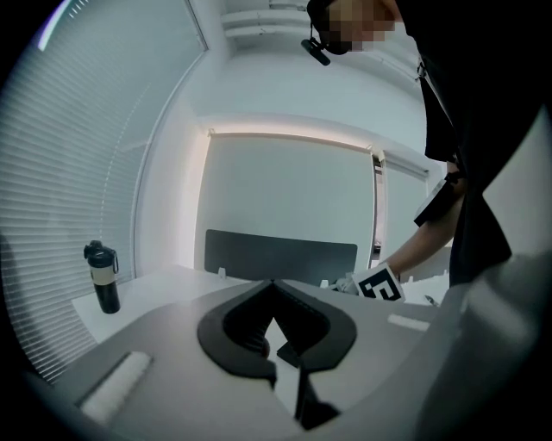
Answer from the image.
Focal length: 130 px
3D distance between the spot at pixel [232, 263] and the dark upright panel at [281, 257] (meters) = 0.254
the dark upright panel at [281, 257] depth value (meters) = 0.620
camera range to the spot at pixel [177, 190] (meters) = 0.691
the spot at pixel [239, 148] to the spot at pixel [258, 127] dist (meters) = 0.213
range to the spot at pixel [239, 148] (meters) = 0.863
